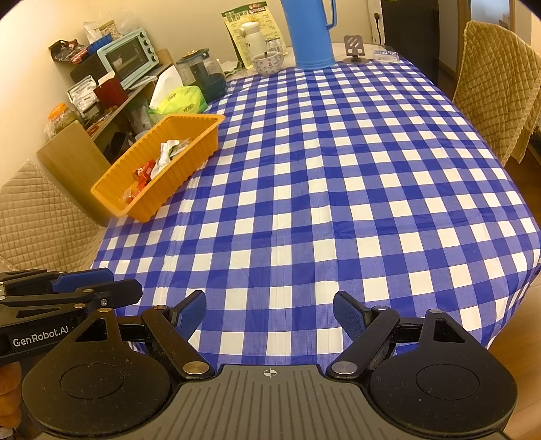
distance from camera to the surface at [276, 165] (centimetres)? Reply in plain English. The distance between the lens and the surface at [276, 165] is 42 cm.
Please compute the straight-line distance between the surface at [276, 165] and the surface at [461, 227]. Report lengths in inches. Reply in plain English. In the real scene, the surface at [276, 165] and the surface at [461, 227] are separated by 12 in, point to point.
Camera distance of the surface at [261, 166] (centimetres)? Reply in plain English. In this image, the depth of the surface at [261, 166] is roughly 43 cm.
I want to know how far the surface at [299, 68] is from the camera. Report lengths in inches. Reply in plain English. The surface at [299, 68] appears at a camera distance of 27 in.
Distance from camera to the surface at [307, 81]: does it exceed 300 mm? yes
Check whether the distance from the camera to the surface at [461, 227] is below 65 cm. yes
